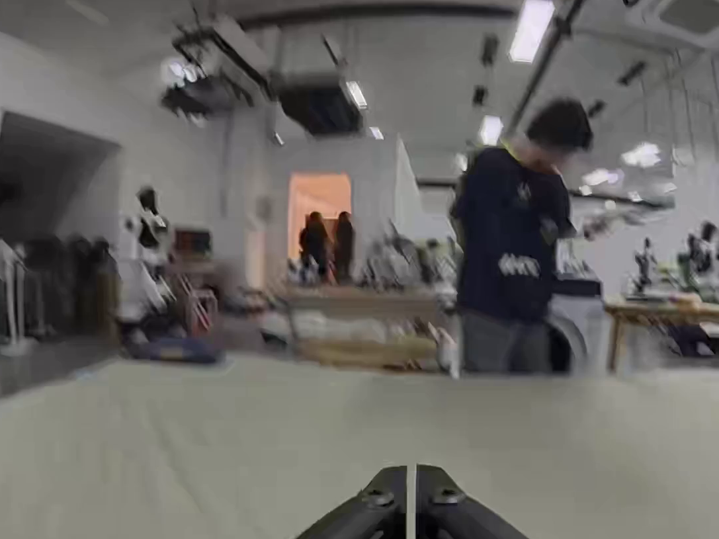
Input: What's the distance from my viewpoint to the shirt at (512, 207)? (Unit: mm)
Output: 1309 mm.
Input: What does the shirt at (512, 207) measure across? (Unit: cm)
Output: 40.3 cm.
